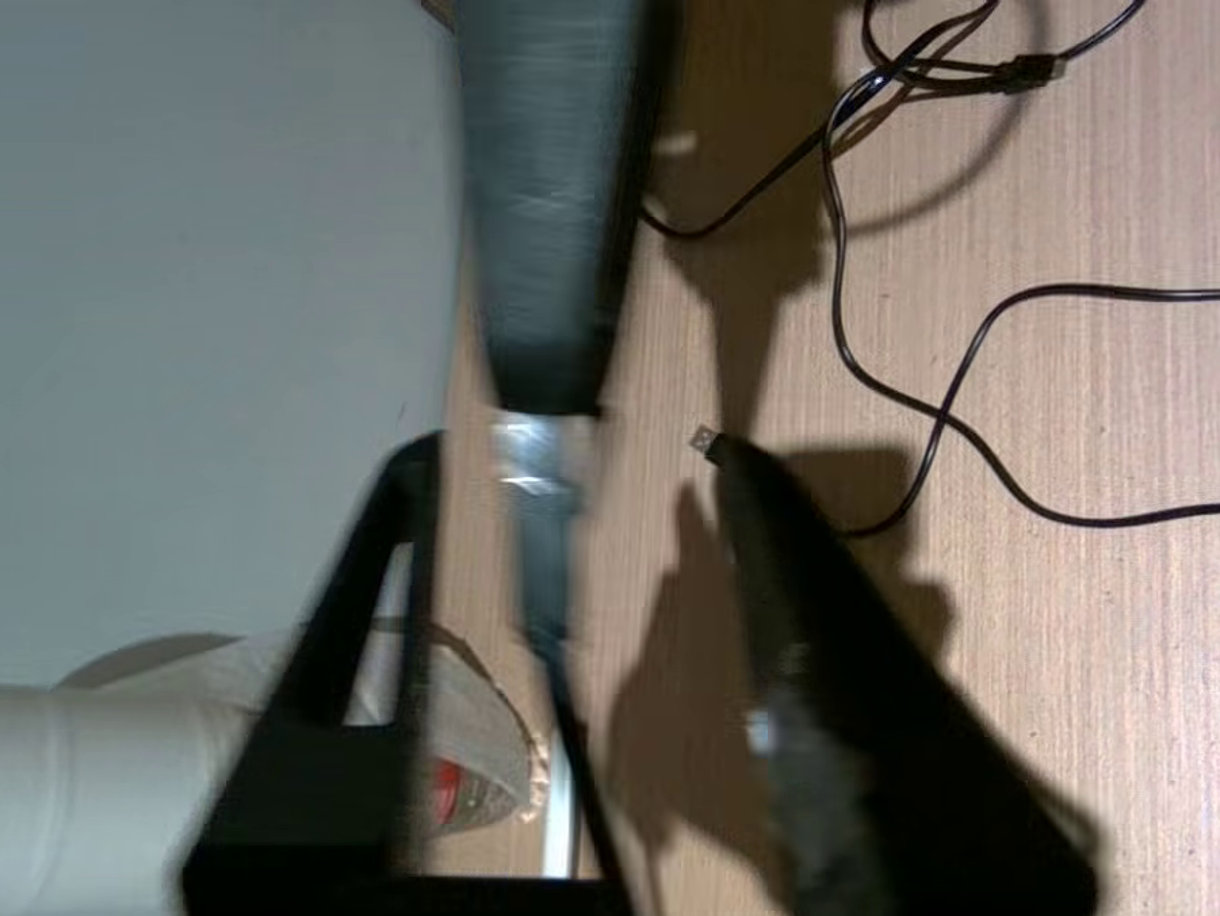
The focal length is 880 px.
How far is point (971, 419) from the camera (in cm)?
34.4
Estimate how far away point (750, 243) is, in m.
0.424
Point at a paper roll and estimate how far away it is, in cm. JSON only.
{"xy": [53, 794], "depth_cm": 29.7}
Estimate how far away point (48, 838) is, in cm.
29.2
